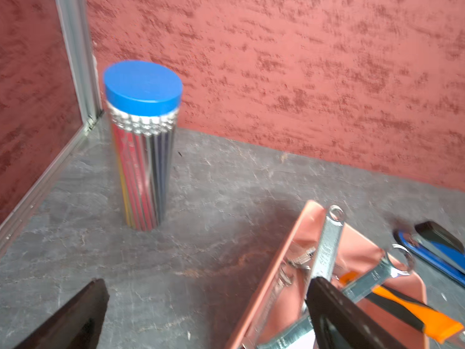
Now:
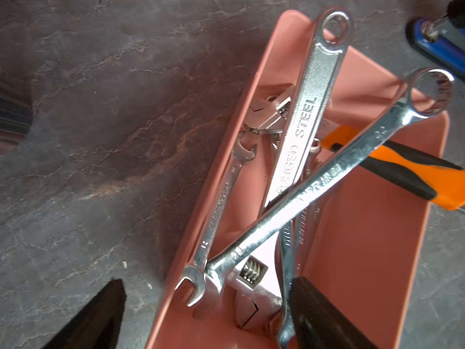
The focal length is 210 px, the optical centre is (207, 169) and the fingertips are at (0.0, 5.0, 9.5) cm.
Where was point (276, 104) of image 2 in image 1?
[306, 250]
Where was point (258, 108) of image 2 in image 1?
[294, 250]
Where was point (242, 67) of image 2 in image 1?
[283, 227]
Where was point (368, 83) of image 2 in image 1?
[362, 248]
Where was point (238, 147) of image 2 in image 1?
[281, 273]
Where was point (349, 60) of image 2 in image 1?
[347, 232]
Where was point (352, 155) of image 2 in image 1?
[360, 287]
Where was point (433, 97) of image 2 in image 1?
[406, 265]
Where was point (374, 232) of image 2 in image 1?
out of view
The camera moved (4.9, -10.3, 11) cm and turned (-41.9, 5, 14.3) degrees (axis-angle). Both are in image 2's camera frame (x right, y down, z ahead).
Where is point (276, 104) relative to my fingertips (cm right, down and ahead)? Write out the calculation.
In image 1: (306, 250)
Lens distortion: small, but non-square pixels can throw off triangulation
Estimated depth ≈ 19.8 cm
Right of the camera ≈ 6.5 cm
Down from the camera ≈ -5.7 cm
Offset = (right, down, depth) - fingertips = (6.5, -5.7, 19.8) - (0.0, 5.0, 9.5) = (6.5, -10.7, 10.3) cm
Would the fingertips close on that exact spot? no
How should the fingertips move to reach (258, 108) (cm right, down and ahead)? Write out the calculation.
In image 1: (294, 250)
Lens distortion: small, but non-square pixels can throw off triangulation
Estimated depth ≈ 20.3 cm
Right of the camera ≈ 4.9 cm
Down from the camera ≈ -5.5 cm
Offset = (right, down, depth) - fingertips = (4.9, -5.5, 20.3) - (0.0, 5.0, 9.5) = (4.9, -10.5, 10.8) cm
Would the fingertips close on that exact spot? no
